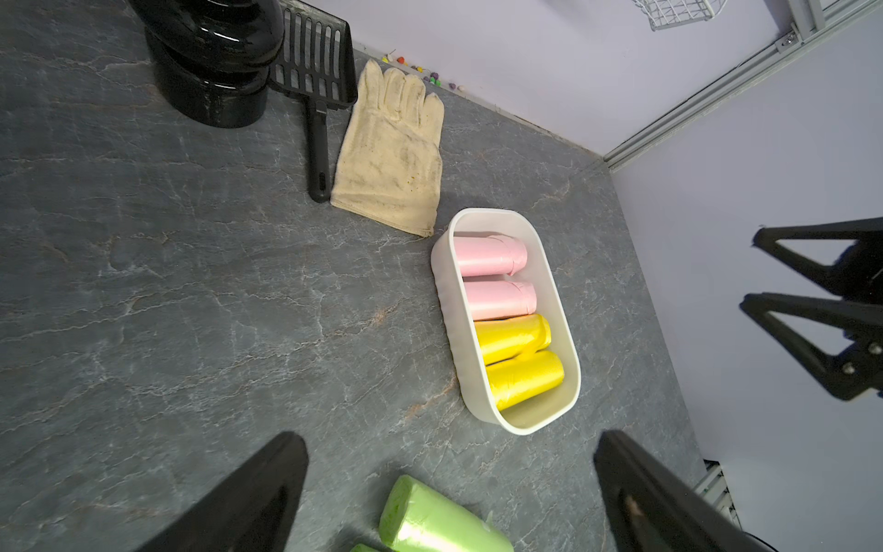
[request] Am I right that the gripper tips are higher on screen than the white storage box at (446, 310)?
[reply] no
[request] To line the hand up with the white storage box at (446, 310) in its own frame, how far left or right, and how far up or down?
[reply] 0.3cm to the right, 11.7cm down
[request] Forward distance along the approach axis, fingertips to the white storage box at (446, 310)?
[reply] roughly 24.9cm
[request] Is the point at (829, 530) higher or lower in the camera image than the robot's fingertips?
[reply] lower
